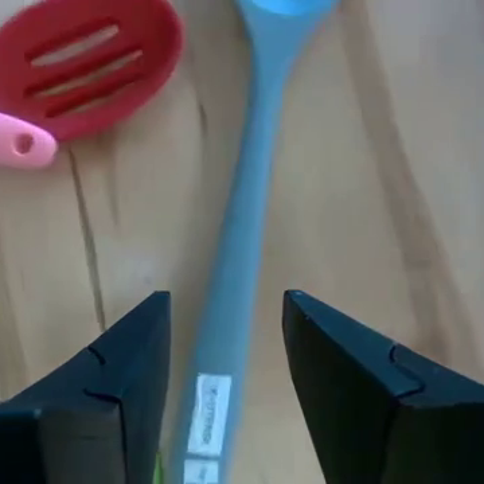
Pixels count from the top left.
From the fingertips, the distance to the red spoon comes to 0.114 m.
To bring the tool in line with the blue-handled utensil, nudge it right.
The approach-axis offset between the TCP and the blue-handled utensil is 0.083 m.
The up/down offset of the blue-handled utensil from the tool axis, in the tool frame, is 0.074 m up.
